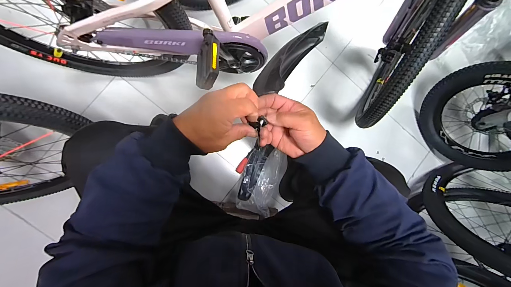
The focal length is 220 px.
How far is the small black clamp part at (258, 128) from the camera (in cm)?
36.1
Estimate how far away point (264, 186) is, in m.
0.868
